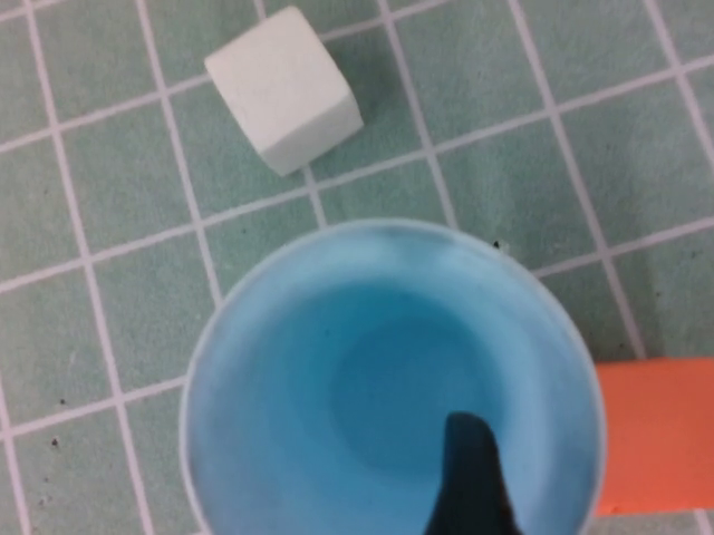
the depth at the spot at x=696, y=270?
A) 45 centimeters
B) 21 centimeters
B
Okay, the spot at x=186, y=147 versus the spot at x=700, y=487: which one's closer to the camera?
A) the spot at x=186, y=147
B) the spot at x=700, y=487
B
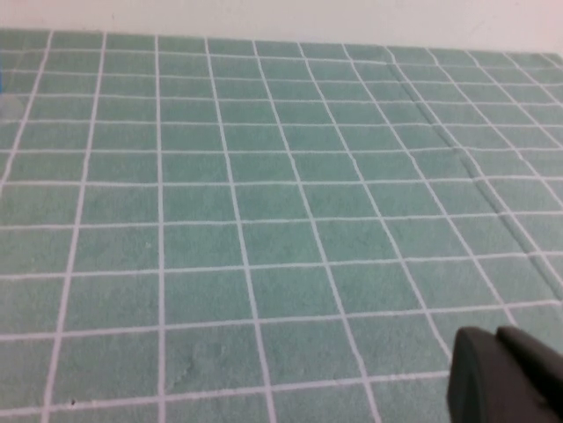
the depth at the spot at x=277, y=88?
A) 80 centimeters
B) 50 centimeters
B
Okay, the spot at x=91, y=42 versus the spot at x=74, y=322: which one's closer to the camera?
A) the spot at x=74, y=322
B) the spot at x=91, y=42
A
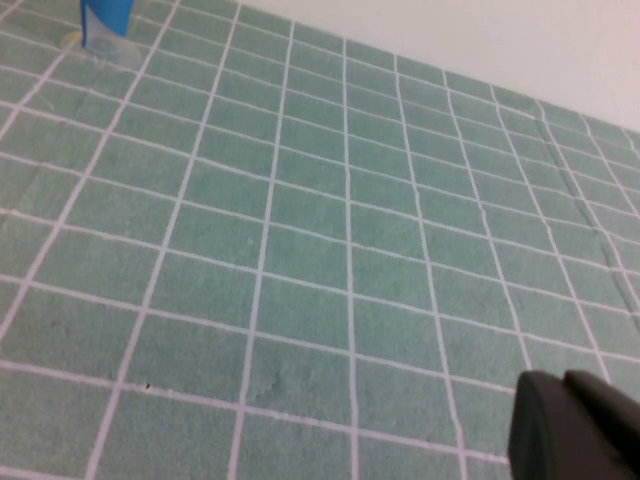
the depth at the spot at x=219, y=229?
A) 73 centimeters
B) 49 centimeters
C) 32 centimeters
C
Okay, the spot at x=345, y=78 versus the spot at x=231, y=204: which one's closer to the camera?
A) the spot at x=345, y=78
B) the spot at x=231, y=204
B
